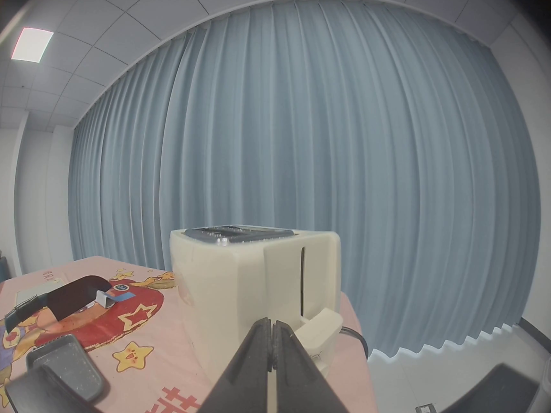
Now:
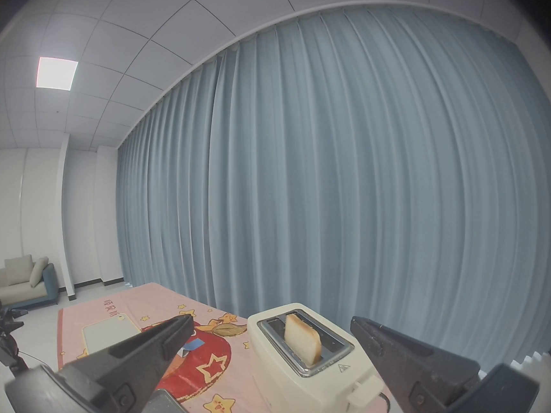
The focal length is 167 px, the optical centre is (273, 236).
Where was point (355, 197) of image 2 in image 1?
[308, 161]
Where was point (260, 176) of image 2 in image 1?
[215, 143]
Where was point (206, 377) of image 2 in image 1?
[126, 325]
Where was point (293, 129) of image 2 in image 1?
[251, 100]
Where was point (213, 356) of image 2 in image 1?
[141, 305]
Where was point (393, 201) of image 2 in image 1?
[346, 166]
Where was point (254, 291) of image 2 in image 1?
hidden
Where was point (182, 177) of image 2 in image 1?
[135, 151]
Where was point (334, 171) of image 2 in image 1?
[288, 138]
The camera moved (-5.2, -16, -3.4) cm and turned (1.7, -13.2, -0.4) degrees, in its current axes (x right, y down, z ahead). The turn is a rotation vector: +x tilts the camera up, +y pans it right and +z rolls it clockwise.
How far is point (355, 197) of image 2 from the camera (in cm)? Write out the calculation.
Match in image 1: (308, 161)
Lens distortion: too large to triangulate
Depth by eye: about 77.8 cm
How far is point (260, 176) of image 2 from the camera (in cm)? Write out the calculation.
Match in image 1: (215, 143)
Lens distortion: too large to triangulate
Depth by eye: about 101.2 cm
